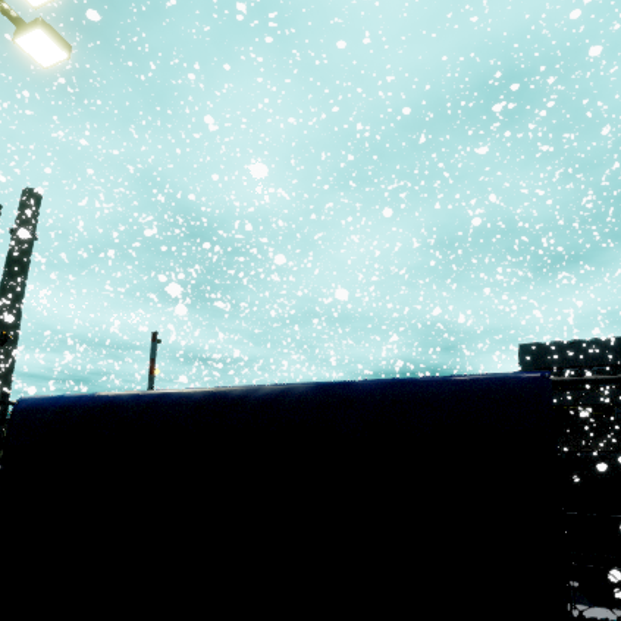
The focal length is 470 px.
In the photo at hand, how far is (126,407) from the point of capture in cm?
330

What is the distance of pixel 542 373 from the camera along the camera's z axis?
7.69ft

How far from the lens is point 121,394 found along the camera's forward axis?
341 centimetres

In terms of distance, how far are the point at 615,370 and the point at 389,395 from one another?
44.0 metres

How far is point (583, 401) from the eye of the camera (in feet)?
127

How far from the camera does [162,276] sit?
797cm

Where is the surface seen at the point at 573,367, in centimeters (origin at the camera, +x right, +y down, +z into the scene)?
(2242, 535, 3981)

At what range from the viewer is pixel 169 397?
3.20 meters

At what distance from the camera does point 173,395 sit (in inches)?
126

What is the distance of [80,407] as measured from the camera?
3.49 m

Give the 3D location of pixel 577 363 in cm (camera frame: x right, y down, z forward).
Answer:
(2276, 497, 3979)

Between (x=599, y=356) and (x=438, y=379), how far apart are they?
4391cm

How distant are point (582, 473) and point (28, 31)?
10.4 metres

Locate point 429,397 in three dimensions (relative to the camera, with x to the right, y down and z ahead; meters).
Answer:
(0.64, 0.49, 2.48)

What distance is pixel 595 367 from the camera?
39.1 meters
